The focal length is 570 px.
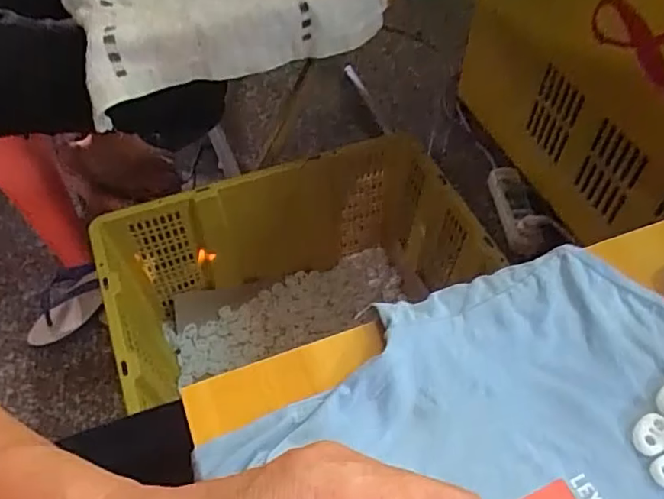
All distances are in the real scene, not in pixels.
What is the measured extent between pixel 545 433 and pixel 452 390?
5.0cm

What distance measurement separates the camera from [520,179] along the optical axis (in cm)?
106.1

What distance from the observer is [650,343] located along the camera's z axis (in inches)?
12.08

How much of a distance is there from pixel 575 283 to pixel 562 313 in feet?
0.074

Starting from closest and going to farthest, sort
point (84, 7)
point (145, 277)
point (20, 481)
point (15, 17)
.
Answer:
point (20, 481)
point (84, 7)
point (15, 17)
point (145, 277)

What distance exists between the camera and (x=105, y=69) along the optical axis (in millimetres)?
564

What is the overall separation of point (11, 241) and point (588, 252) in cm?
101.1

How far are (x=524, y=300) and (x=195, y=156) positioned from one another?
907 millimetres

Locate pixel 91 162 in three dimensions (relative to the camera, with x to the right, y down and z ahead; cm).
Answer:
(-41.6, -14.9, 99.5)

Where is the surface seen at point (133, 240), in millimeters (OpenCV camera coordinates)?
(-278, -12, 799)

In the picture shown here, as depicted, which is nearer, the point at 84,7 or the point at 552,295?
the point at 552,295

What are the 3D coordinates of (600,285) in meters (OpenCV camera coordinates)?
(0.155, 0.021, 0.328)

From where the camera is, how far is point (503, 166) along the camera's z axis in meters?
1.086

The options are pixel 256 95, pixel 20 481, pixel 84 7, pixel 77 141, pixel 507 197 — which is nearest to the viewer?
pixel 20 481

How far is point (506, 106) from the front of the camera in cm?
109.2

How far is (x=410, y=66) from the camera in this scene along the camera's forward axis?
137.6cm

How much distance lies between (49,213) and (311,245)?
400 mm

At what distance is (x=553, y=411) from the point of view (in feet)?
0.937

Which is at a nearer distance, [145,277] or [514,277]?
[514,277]

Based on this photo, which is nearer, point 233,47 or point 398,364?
point 398,364

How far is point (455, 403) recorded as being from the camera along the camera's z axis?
288 millimetres

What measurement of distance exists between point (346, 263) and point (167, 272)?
11.98 inches

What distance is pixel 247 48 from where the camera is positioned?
0.609 meters
